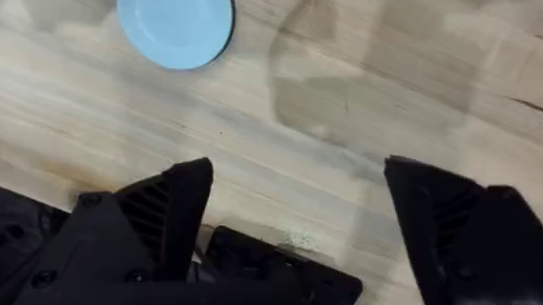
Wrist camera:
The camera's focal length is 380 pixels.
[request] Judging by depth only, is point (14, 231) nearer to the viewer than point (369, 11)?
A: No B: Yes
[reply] A: No
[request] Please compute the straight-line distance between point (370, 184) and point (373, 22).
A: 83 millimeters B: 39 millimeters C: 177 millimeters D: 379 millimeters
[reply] C: 177 millimeters
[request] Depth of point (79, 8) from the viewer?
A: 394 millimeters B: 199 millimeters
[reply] A: 394 millimeters
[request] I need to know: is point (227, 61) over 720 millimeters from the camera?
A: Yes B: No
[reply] B: No
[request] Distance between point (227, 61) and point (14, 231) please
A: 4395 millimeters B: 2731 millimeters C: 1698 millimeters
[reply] C: 1698 millimeters
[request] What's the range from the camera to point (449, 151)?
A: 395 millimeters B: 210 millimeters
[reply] A: 395 millimeters
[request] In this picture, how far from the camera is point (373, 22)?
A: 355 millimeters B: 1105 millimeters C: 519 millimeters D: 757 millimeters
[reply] A: 355 millimeters
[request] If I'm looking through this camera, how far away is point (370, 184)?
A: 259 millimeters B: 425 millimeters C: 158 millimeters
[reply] B: 425 millimeters
